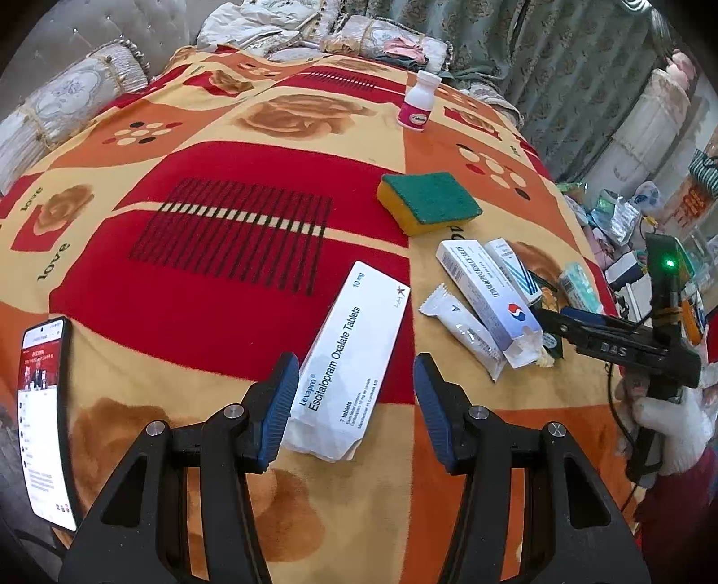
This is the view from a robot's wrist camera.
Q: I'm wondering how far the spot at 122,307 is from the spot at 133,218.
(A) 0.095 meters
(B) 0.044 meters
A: (A) 0.095 meters
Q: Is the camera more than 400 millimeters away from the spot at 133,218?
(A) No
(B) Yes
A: (A) No
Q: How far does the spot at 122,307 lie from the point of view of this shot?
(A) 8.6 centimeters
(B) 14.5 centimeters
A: (B) 14.5 centimeters
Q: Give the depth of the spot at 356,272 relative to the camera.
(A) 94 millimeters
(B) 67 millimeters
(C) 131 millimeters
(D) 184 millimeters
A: (D) 184 millimeters
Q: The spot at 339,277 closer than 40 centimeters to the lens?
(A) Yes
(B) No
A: (A) Yes
